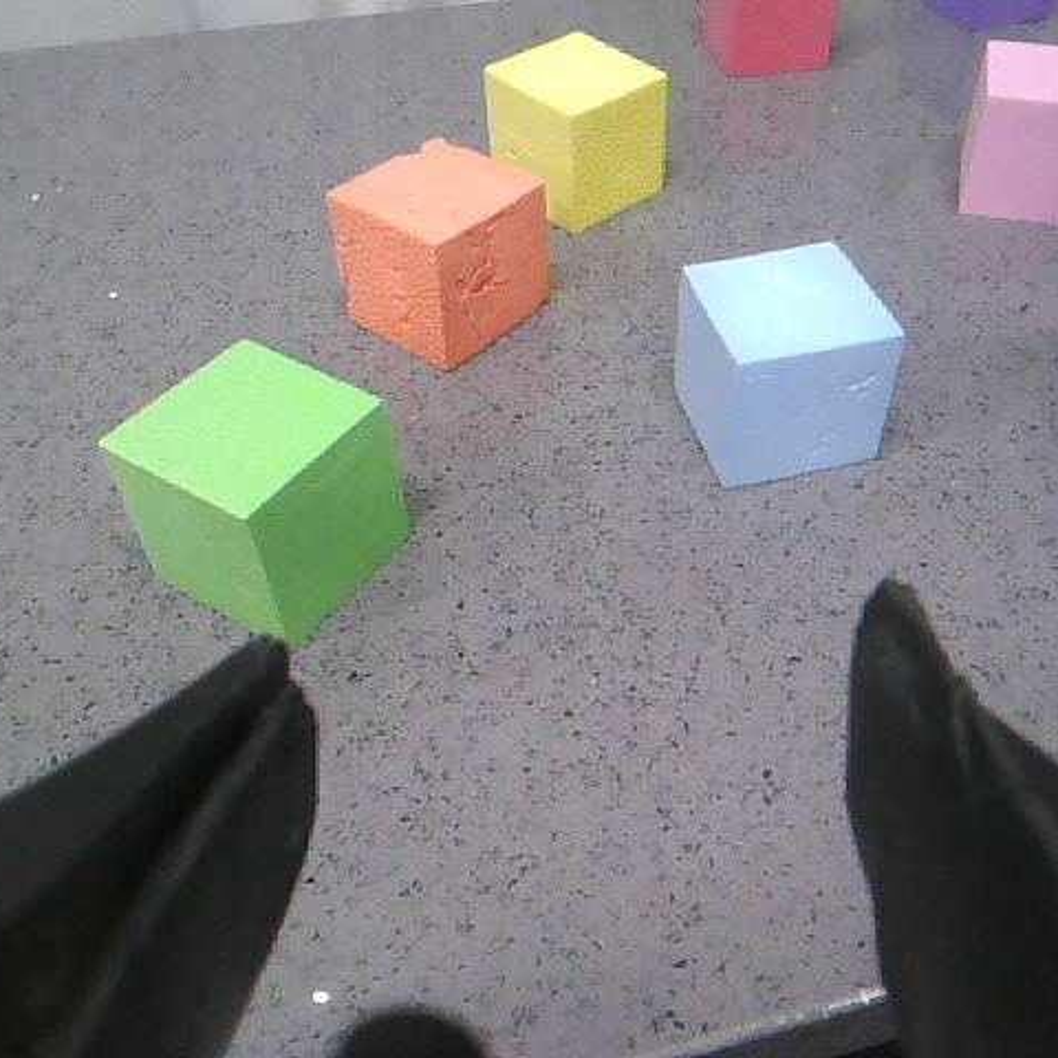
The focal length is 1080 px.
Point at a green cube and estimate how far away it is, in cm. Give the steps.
Position in the image: (256, 472)
Edges: (173, 388), (361, 581)
Size in the image = √((361 - 173)² + (581 - 388)²) = 269 px
Physical size ≈ 8.3 cm
Distance = focal length · physical size / size in the image = 1080 · 8.3 / 269 = 33.3 cm
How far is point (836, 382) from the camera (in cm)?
36.5
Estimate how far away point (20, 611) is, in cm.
35.2
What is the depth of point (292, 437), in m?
0.321
